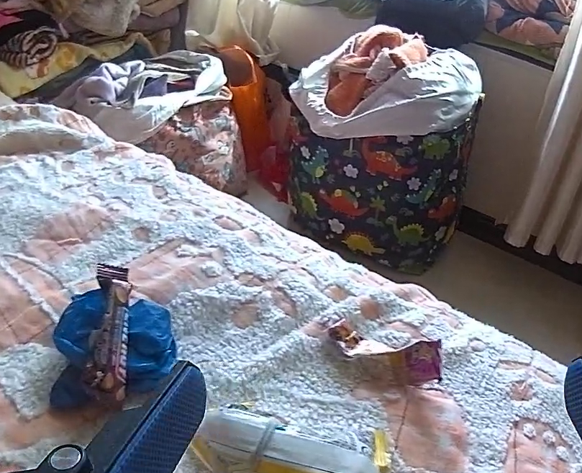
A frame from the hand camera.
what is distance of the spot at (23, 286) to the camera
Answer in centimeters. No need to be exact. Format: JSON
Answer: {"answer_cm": 28}
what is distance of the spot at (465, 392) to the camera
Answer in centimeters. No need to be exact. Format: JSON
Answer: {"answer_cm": 26}
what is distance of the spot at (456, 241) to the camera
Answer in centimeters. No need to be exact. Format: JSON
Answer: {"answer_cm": 138}
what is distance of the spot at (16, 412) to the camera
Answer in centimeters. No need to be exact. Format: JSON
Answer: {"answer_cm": 20}
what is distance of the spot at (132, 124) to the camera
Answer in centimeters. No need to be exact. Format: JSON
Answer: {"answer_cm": 112}
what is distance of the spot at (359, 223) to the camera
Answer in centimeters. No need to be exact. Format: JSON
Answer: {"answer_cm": 118}
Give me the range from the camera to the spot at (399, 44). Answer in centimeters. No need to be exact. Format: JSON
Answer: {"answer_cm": 104}
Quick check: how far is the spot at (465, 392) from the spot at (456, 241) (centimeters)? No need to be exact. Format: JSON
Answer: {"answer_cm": 120}
